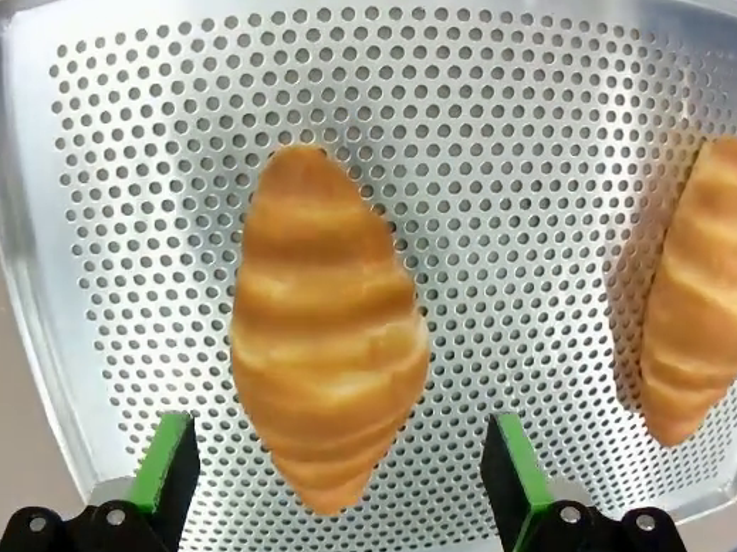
the croissant at (x=328, y=331) vs the tray at (x=73, y=210), which is further away
A) the croissant B) the tray
Answer: B) the tray
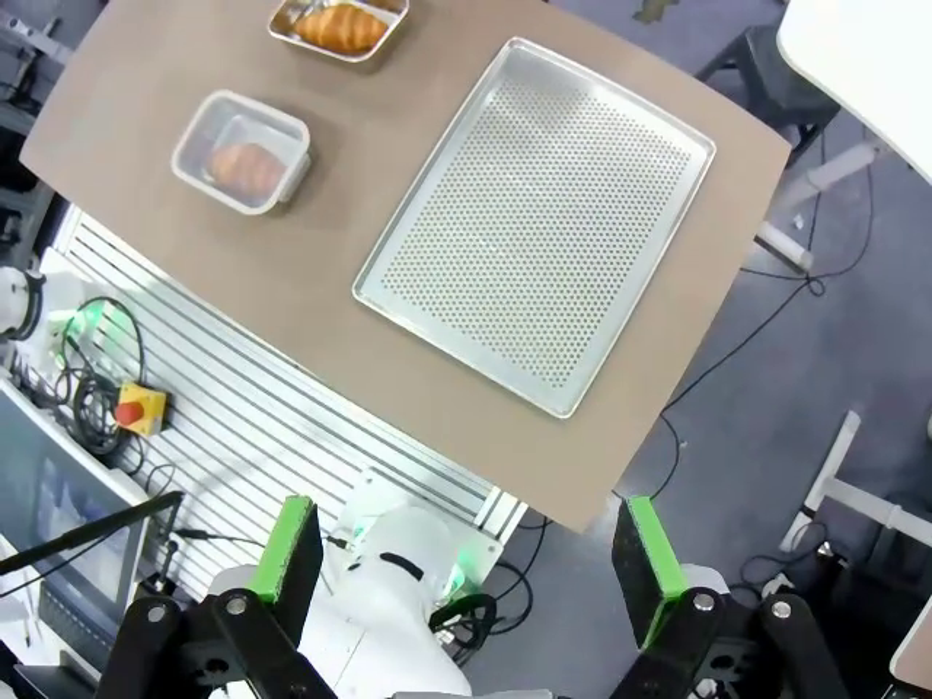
the red stop button at (x=128, y=412) vs the perforated metal tray at (x=539, y=217), which is further away
A) the red stop button B) the perforated metal tray
Answer: A) the red stop button
